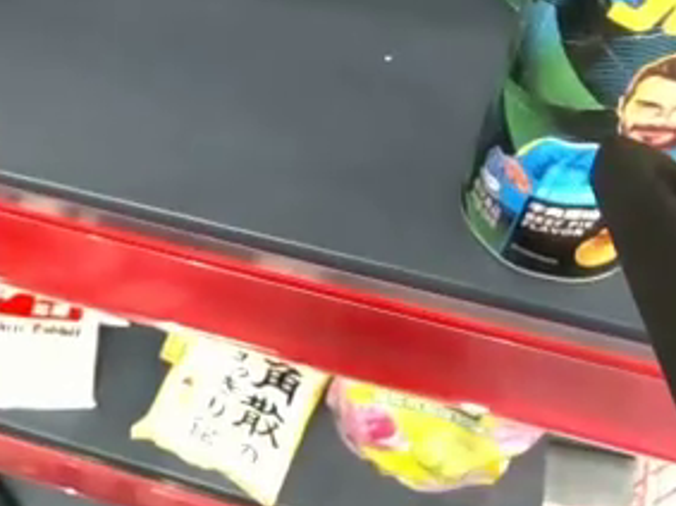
Query: how far is it the spot at column 130, row 430 to the spot at column 87, row 258
[cm] A rough figure will do. Format: JSON
Result: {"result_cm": 40}
Query: how far is it the spot at column 60, row 208 to the spot at column 206, row 118
[cm] A rough figure will do. Format: JSON
Result: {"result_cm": 7}
Query: how far is it the spot at column 106, row 361 to the spot at column 455, row 304
[cm] A rough figure will do. Format: JSON
Result: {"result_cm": 47}
Query: Relative to the camera, is the spot at column 60, row 208 nearer than the spot at column 106, row 361? Format: JSON
Result: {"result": true}
Query: Out of the spot at column 87, row 258 and the spot at column 130, row 430, which one is the farther away? Format: JSON
Result: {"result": "spot at column 130, row 430"}
Query: Need depth of the spot at column 435, row 294 from the camera. [cm] A rough figure will do. Format: JSON
Result: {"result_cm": 28}
Query: Tell me the distance between the camera and the spot at column 206, row 118. [cm] A rough figure will do. Format: JSON
Result: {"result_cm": 31}
